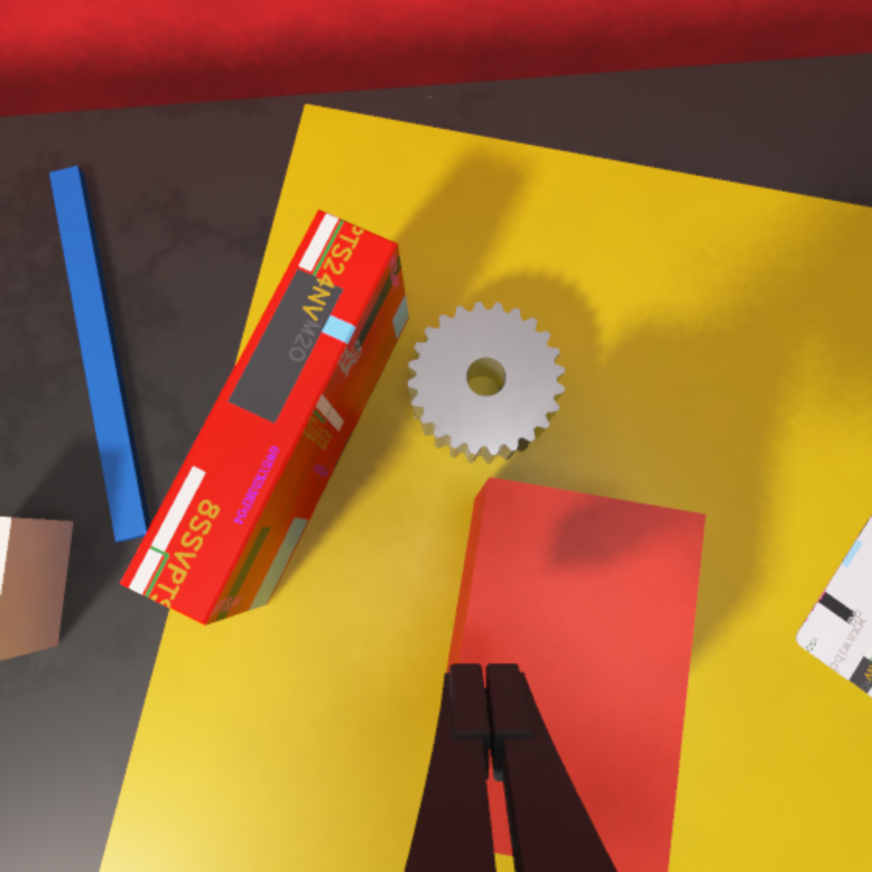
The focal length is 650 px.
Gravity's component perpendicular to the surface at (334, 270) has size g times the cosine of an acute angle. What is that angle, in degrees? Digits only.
0
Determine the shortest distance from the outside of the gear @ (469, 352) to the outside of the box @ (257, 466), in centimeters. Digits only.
1.0
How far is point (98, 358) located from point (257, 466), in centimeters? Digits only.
10.3
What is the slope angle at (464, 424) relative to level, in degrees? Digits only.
0
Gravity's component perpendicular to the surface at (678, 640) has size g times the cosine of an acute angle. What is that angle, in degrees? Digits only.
0
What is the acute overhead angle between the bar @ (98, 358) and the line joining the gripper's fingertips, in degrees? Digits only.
76
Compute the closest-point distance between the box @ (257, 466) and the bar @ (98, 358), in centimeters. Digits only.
2.3
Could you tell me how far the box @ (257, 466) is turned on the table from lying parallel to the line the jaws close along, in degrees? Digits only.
65
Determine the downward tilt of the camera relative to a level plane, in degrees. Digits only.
80
